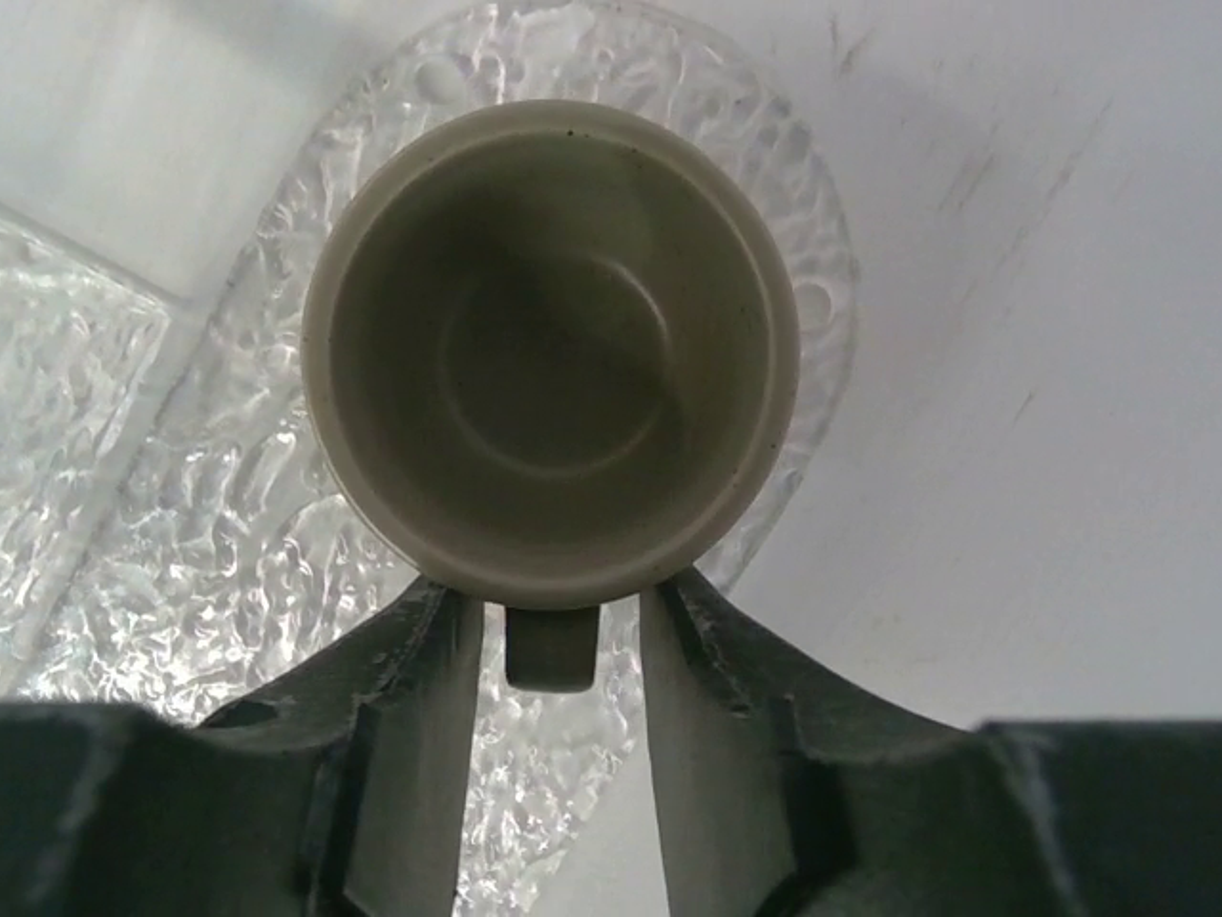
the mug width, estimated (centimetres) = 6
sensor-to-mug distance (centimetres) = 14
